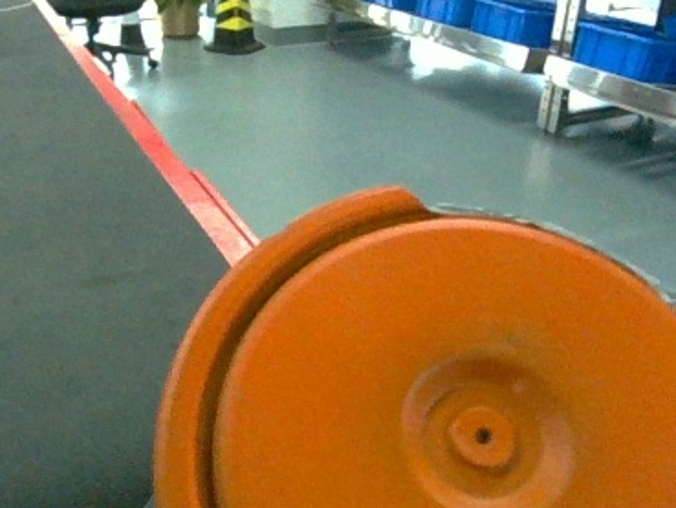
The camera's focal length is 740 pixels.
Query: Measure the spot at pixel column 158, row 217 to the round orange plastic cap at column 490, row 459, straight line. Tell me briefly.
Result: ~62.4 centimetres
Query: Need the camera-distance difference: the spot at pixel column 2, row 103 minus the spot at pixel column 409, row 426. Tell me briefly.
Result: Just about 88.7 centimetres.
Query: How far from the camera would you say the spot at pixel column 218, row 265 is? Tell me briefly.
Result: Looks like 59.3 centimetres.
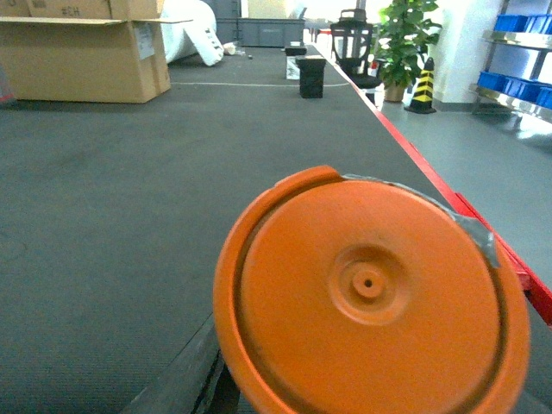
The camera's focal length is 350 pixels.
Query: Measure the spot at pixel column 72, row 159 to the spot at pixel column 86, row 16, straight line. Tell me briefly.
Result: ~59.9 centimetres
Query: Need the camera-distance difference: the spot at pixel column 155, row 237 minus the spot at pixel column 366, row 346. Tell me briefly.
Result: Just about 43.3 centimetres.
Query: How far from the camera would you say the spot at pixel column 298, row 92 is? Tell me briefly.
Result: Looks like 136.3 centimetres.
